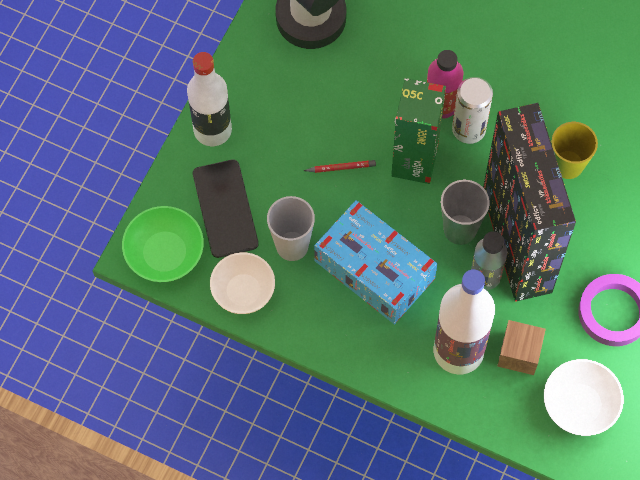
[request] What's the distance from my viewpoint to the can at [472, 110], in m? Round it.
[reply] 2.7 meters
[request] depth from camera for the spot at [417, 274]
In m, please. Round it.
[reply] 2.7 meters
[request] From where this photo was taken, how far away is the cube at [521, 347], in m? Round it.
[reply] 2.6 meters
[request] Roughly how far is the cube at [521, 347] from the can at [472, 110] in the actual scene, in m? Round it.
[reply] 0.4 meters
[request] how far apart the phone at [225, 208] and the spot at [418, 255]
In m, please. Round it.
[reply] 0.3 meters
